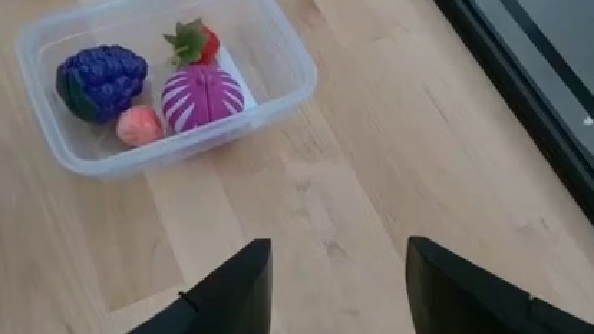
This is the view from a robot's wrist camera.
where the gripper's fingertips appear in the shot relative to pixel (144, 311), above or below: above
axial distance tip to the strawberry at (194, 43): 25.3 cm
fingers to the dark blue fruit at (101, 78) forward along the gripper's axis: 20.3 cm
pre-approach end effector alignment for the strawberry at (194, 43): 8.2 cm to the left; 2.9 cm up
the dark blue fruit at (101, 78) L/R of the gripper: left
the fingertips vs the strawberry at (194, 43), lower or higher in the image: lower
